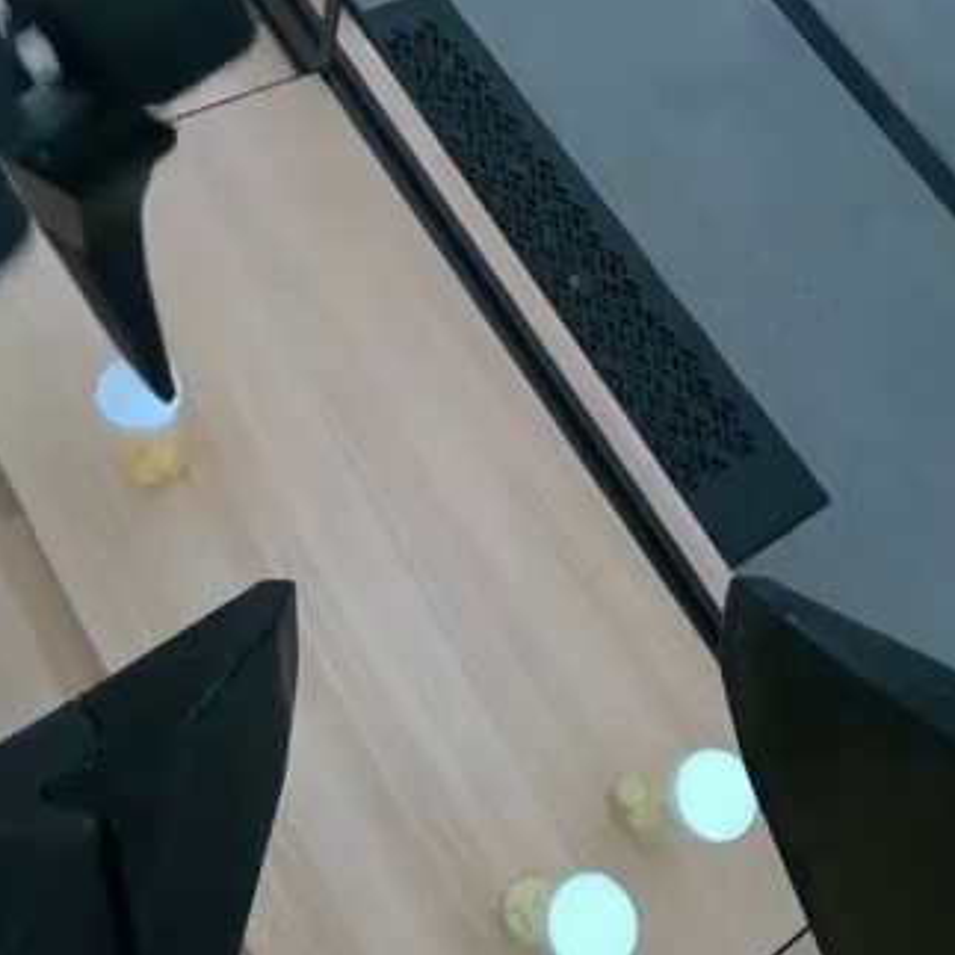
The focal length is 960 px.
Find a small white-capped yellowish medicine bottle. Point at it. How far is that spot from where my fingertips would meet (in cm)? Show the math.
Where the fingertips would meet: at (520, 622), depth ≈ 10.9 cm
Small white-capped yellowish medicine bottle: at (140, 439), depth ≈ 36.6 cm
Ahead = object depth - fingertip depth = 36.6 - 10.9 = 25.7 cm
Right of the fingertips ≈ -12.0 cm
Down from the fingertips ≈ -2.6 cm
Straight-line distance = sqrt(ahead^2 + right^2 + down^2) = sqrt(25.7^2 + (-12.0)^2 + (-2.6)^2) = 28.5 cm
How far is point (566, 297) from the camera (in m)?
0.81
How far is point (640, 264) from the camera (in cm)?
83.9
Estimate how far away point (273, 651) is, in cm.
9.2
